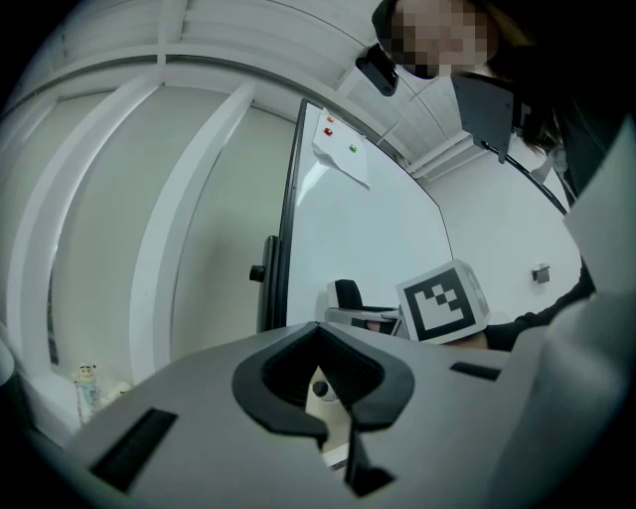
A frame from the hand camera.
Query: How far is the point at <249, 249> to the point at <336, 291>? (Unit: cm) Answer in JSON.
Result: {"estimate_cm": 61.4}
Query: Out of the point at <192, 156> and the point at <336, 291>, which is closer in? Answer in JSON.
Result: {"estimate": "point at <336, 291>"}
Query: Tell me how far into the scene the point at <435, 229> sits, measured from the camera. (Unit: cm) Answer in JSON.
Result: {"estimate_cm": 75.2}
Query: Is the point at <185, 213> less than 90 cm away from where the picture was taken? Answer in JSON.
Result: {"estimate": true}
Query: Looking at this photo, would you say the point at <249, 249> is nearer to the camera than the point at <378, 135>? Answer in JSON.
Result: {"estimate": true}
Query: How far is the point at <192, 156> away from the point at <378, 135>? (Unit: cm) Answer in JSON.
Result: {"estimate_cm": 186.5}
Query: Distance between the point at <435, 229> and the point at <185, 213> please
(Unit: cm) Answer in JSON.
Result: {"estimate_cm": 126.3}
Query: what is distance of the point at <294, 305> to the camera
(Unit: cm) Answer in JSON.
Result: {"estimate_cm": 22.4}
